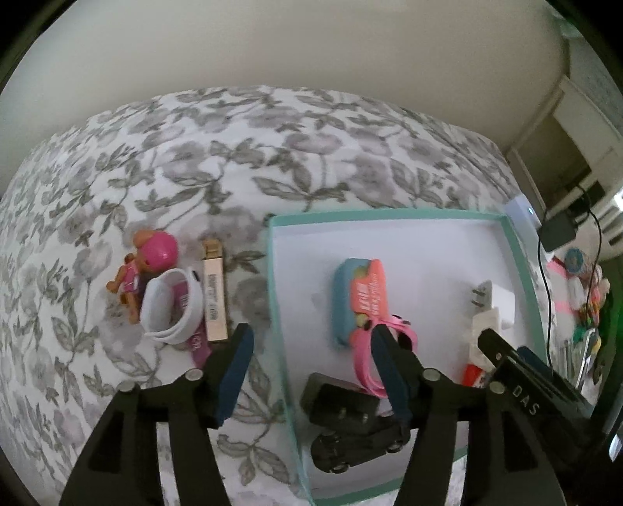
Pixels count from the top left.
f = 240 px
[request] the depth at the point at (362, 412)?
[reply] About 11.8 centimeters.
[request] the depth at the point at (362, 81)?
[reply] About 33.5 centimeters.
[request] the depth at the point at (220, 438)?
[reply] About 14.6 centimeters.
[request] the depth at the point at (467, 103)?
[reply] About 32.8 centimeters.
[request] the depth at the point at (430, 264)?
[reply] About 21.8 centimeters.
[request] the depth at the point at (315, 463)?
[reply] About 12.6 centimeters.
